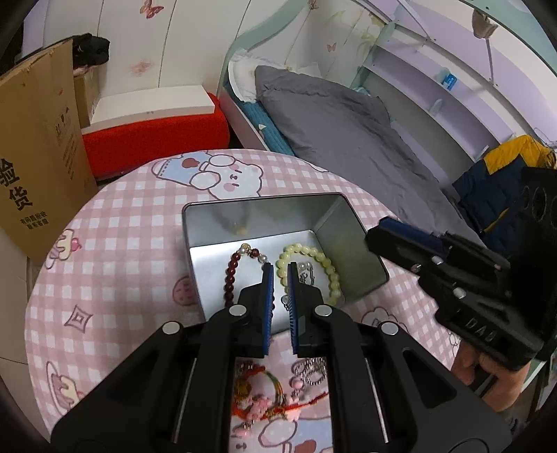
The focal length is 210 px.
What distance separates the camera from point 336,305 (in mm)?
195

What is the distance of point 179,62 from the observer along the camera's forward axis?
0.864m

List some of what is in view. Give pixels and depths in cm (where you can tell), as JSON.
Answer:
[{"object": "pale yellow bead bracelet", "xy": [323, 261]}, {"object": "red stool", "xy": [153, 136], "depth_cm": 82.2}, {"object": "open silver tin", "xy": [334, 216], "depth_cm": 20.8}, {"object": "dark red bead bracelet", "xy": [230, 275]}, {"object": "cardboard box", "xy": [38, 146]}, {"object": "grey duvet", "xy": [347, 139], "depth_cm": 90.2}]

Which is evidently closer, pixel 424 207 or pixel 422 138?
pixel 424 207

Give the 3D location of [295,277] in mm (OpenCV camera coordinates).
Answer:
(7, 30, 102)

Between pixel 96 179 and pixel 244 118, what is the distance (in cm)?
82.7

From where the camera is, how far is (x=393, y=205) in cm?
73.6

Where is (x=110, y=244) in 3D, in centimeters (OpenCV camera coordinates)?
(-15.5, 2.7, 15.0)

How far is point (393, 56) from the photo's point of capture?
1181mm

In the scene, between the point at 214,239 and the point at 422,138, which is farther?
the point at 422,138

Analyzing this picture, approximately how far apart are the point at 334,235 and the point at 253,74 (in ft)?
3.707

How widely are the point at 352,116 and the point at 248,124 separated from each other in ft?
2.007

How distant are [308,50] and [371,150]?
879mm

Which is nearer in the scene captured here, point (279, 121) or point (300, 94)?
point (279, 121)

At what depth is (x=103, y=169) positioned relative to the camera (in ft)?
2.506

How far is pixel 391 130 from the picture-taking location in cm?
128.9

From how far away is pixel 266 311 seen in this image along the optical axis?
0.081 m

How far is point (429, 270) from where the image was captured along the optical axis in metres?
0.092
